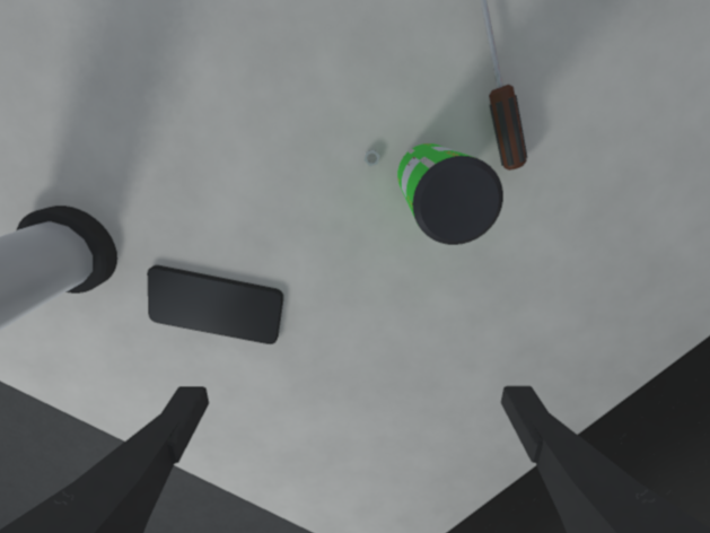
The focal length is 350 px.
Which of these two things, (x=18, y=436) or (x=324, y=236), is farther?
(x=18, y=436)

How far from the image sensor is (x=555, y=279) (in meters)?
0.365

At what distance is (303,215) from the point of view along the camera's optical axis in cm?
34.9

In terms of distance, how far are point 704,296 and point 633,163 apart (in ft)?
0.565

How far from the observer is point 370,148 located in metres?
0.323

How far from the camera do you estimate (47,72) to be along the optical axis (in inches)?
12.19

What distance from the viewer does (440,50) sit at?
29.2 centimetres

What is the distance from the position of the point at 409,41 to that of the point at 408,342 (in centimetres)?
29.2

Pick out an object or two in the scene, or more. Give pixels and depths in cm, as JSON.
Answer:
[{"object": "phone", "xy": [213, 304], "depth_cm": 38.2}, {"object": "nut", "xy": [374, 163], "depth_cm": 32.2}, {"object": "screwdriver", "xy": [505, 108], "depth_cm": 28.9}, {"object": "can", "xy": [449, 193], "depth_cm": 20.4}]

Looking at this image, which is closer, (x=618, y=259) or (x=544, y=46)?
(x=544, y=46)

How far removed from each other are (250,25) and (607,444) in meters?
0.670

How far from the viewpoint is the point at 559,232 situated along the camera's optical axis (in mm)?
346

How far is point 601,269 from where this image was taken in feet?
1.178

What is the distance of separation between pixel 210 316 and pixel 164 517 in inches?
66.67

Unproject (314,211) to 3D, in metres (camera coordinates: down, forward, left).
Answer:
(-0.054, 0.348, 0.040)

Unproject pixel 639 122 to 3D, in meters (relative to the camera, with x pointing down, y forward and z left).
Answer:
(-0.125, 0.307, -0.246)

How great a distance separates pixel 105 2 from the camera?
28.9cm
